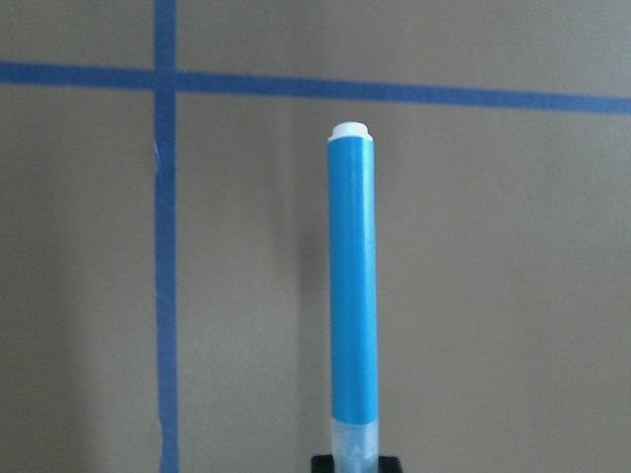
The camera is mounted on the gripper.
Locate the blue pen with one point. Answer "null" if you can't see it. (354, 286)
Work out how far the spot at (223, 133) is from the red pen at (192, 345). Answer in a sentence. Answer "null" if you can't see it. null
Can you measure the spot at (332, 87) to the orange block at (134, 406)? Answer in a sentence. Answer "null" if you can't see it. null
